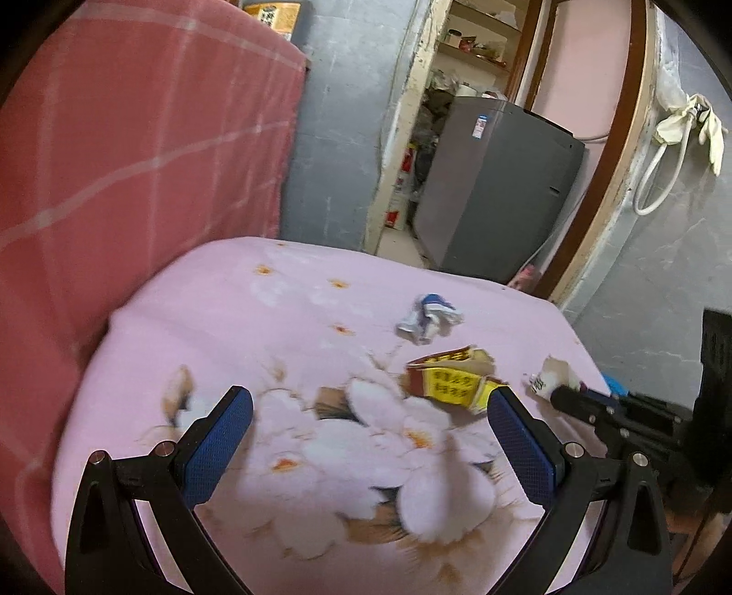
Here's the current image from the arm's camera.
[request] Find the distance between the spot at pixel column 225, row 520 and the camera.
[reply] About 8.4 centimeters from the camera.
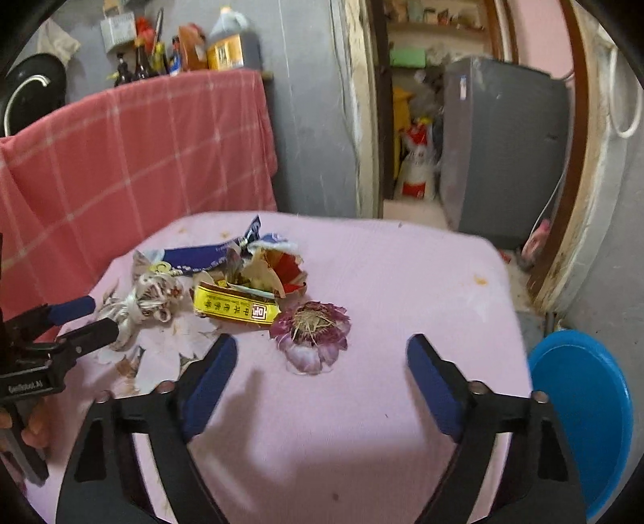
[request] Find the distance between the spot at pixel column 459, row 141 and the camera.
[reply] About 85.3 centimeters from the camera.
